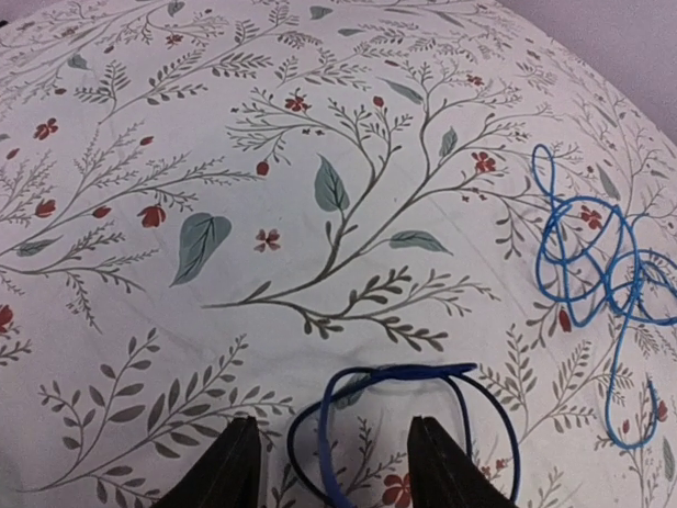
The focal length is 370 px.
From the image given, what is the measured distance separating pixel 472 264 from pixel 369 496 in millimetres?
100

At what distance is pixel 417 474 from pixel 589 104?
0.335 meters

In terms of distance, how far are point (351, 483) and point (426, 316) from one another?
66mm

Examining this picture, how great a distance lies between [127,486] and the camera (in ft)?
0.292

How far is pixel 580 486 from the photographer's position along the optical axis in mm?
108

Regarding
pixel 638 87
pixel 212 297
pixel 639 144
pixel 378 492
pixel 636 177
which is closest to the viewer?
pixel 378 492

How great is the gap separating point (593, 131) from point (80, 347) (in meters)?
0.349

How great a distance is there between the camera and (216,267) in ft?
0.437

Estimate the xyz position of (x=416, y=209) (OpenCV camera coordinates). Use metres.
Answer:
(0.035, -0.020, 0.163)

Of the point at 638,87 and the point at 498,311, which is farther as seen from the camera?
the point at 638,87

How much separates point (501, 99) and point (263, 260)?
0.203 m

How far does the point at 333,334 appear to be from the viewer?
0.128m

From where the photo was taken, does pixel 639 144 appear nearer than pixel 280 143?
No

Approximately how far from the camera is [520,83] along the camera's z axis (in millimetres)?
251

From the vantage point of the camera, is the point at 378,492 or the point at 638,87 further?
the point at 638,87

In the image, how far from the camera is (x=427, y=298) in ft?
0.463

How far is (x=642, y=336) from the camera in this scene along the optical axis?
0.149 m

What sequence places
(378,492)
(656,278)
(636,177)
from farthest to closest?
(636,177) → (656,278) → (378,492)

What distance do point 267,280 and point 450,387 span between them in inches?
3.02

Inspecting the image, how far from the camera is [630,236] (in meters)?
0.185

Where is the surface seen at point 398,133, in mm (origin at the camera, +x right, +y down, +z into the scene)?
(32, -63, 188)

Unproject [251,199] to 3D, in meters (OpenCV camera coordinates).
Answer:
(-0.036, -0.023, 0.151)

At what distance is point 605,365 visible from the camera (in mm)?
137
